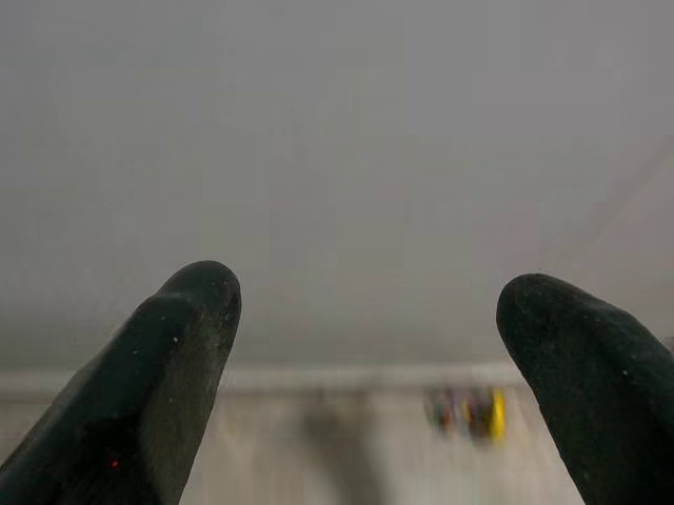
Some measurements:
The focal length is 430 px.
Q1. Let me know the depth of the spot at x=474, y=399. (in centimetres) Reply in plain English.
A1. From the lens, the spot at x=474, y=399 is about 75.7 centimetres away.

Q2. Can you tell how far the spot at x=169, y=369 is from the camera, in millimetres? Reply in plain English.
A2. The spot at x=169, y=369 has a depth from the camera of 63 millimetres.

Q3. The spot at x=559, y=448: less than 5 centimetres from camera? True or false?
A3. False

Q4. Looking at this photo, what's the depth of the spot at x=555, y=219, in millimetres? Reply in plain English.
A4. In camera coordinates, the spot at x=555, y=219 has a depth of 385 millimetres.

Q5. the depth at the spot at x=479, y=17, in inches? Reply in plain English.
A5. In camera coordinates, the spot at x=479, y=17 has a depth of 8.7 inches.

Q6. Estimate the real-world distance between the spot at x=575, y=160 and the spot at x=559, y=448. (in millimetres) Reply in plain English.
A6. The Euclidean distance from the spot at x=575, y=160 to the spot at x=559, y=448 measures 297 millimetres.

